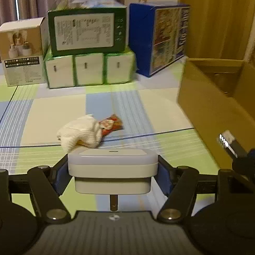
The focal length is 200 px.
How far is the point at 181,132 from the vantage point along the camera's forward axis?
0.43 m

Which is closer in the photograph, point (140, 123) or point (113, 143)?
point (113, 143)

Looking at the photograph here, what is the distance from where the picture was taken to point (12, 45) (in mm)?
432

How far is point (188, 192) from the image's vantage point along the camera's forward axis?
0.08 metres

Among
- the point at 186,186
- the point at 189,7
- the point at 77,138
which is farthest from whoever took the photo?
the point at 189,7

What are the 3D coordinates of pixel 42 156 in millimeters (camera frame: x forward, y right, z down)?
(353, -163, 59)

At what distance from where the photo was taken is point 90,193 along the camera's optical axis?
0.416 feet

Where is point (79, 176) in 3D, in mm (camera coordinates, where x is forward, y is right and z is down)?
(123, -31, 32)

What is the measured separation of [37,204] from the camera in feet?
0.21

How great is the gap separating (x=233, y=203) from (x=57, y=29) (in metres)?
0.49

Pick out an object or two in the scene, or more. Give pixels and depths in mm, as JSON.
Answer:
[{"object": "white plug adapter", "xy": [112, 170], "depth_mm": 121}]

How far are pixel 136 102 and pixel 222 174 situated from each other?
1.393 feet

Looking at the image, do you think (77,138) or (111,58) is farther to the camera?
(111,58)

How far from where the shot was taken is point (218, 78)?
484 mm

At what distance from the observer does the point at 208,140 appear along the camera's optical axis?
1.274 ft

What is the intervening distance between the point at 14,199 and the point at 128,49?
0.48 m

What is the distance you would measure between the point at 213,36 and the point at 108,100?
2.146ft

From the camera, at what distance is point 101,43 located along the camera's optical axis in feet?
1.56
